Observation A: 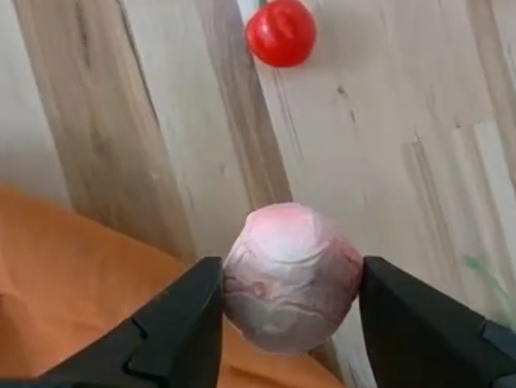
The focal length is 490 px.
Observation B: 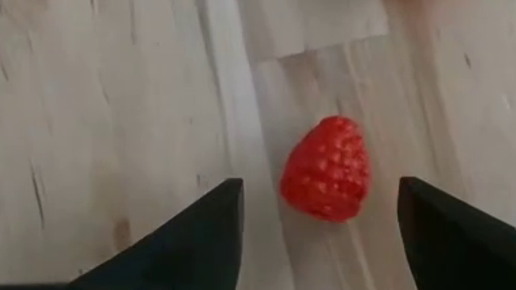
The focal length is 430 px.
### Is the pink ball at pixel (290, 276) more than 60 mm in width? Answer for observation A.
no

